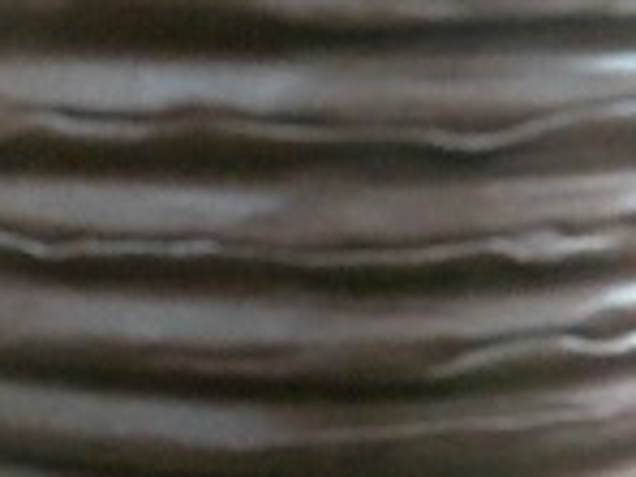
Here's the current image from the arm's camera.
If I drew a straight line from the surface at (603, 410) to the surface at (556, 358), how long would it be?
0.5 centimetres
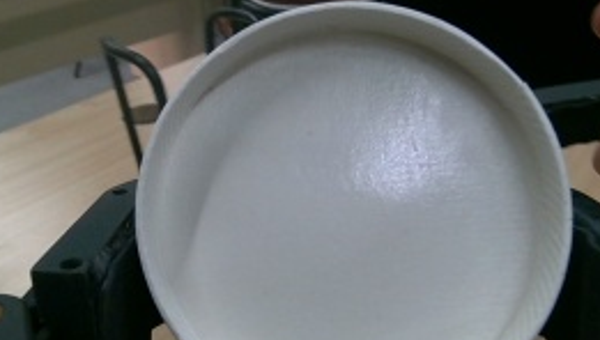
If I drew a straight line from the surface at (398, 21) to the surface at (224, 113), how long would it be?
a) 3.4 centimetres
b) 2.1 centimetres
c) 5.5 centimetres
d) 1.3 centimetres
a
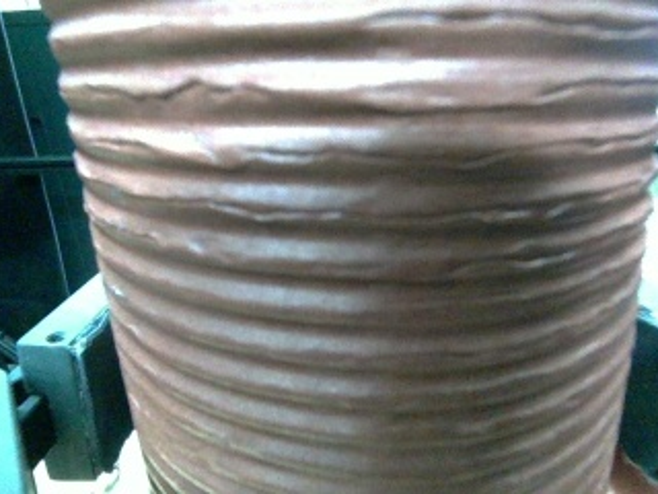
If I drew a straight line from the surface at (56, 126) to the surface at (118, 410), how long would it be?
a) 530.4 centimetres
b) 130.8 centimetres
c) 65.0 centimetres
d) 263.4 centimetres
b
